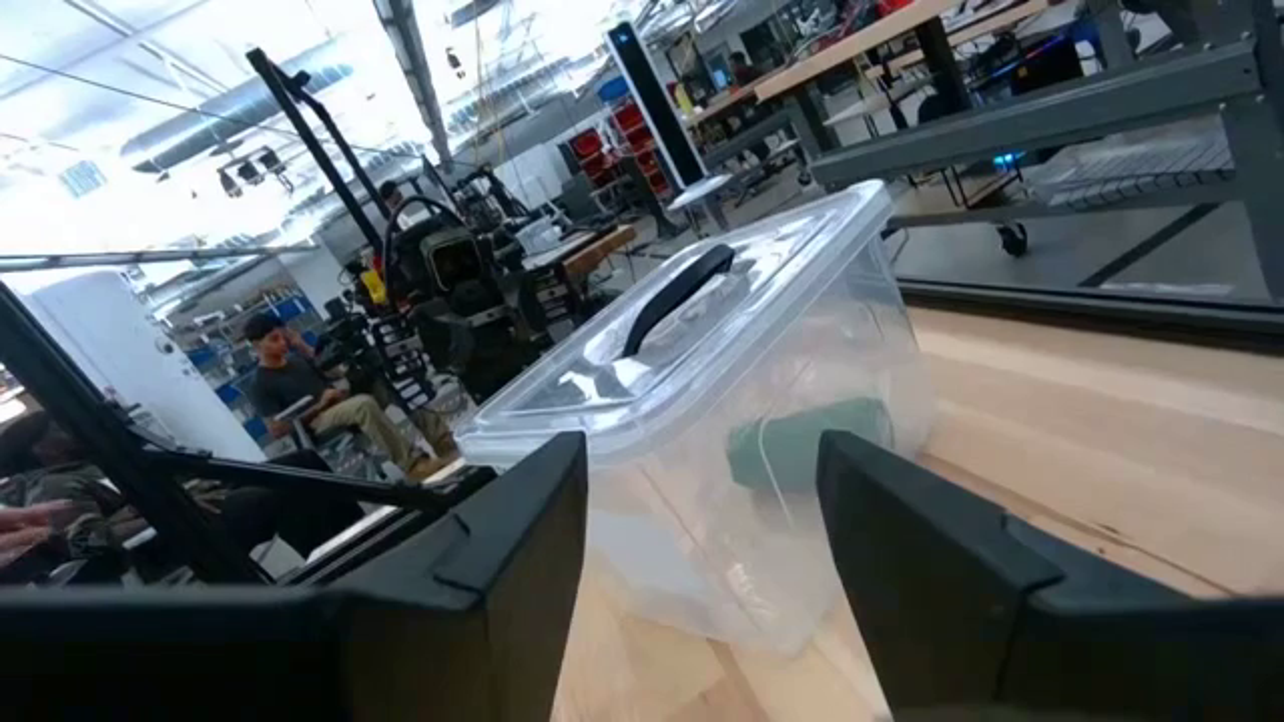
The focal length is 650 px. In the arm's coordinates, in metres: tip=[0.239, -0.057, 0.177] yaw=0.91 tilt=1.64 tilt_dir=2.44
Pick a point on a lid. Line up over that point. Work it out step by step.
Lid: at (711, 293)
Going straight down, the gripper lands: below the image
Offset right in the image ~ 0.018 m
Offset up in the image ~ 0.273 m
Image right, in the arm's axes = (cos(yaw), sin(yaw)) = (cos(0.91), sin(0.91)) = (0.614, 0.790)
Image up, in the arm's axes = (-sin(yaw), cos(yaw)) = (-0.790, 0.614)
Move = offset right * image right + offset up * image up = 0.018 * (0.614, 0.790) + 0.273 * (-0.790, 0.614) = (-0.205, 0.182) m
New position = tip + move = (0.239, -0.057) + (-0.205, 0.182) = (0.034, 0.125) m
Length of the move = sqrt((-0.205)**2 + 0.182**2) = 0.274 m
Lined up before the move (within 0.02 m)? 0.274 >= 0.02, so no
